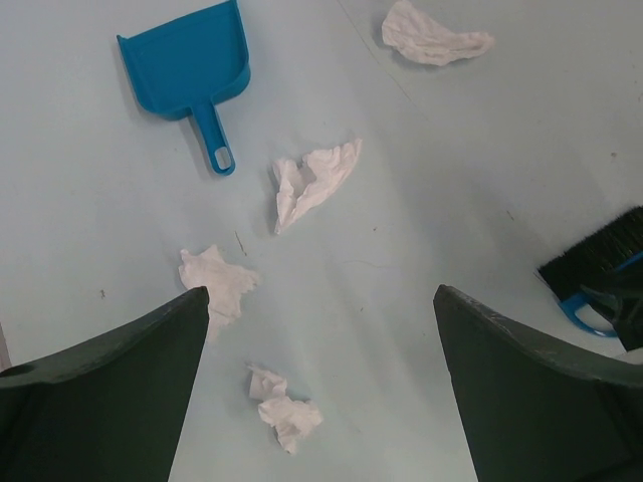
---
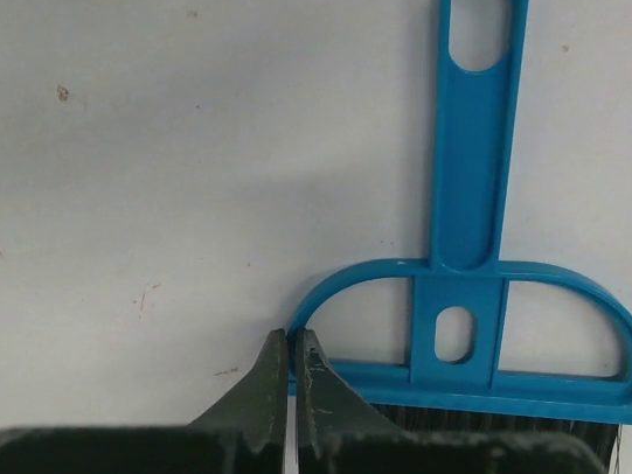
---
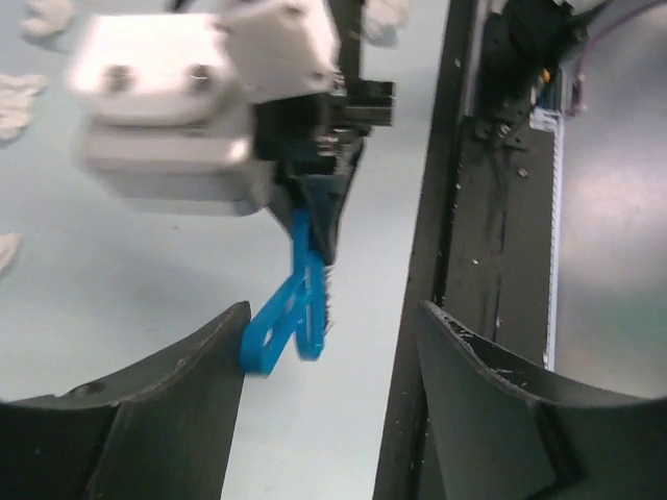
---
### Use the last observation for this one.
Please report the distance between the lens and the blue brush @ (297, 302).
7.9 inches

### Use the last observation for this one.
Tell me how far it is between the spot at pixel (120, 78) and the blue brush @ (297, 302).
5.0 inches

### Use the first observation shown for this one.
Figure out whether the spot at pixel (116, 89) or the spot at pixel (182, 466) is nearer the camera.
The spot at pixel (182, 466)

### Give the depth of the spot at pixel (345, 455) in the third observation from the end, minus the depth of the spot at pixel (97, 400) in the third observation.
10.2 inches

